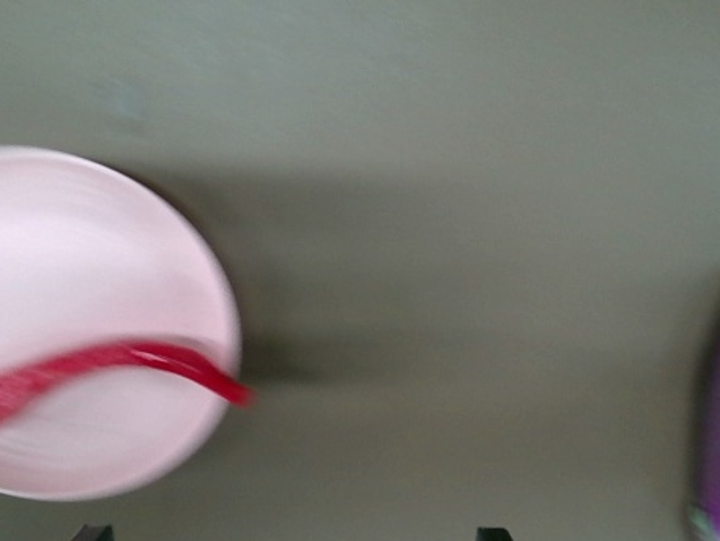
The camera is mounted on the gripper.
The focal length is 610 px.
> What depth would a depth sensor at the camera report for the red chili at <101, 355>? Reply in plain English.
That's 333 mm.
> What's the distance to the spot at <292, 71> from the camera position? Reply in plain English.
Estimated at 327 mm.
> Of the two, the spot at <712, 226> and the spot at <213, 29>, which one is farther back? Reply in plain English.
the spot at <712, 226>
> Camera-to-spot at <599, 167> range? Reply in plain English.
The camera is 372 mm from the spot at <599, 167>.
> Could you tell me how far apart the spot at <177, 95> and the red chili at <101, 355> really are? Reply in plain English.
Approximately 148 mm.
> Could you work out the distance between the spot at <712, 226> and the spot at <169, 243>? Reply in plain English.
Straight line: 334 mm.
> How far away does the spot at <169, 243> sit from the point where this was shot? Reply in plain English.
326 mm, roughly.
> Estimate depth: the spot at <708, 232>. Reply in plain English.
About 397 mm from the camera.
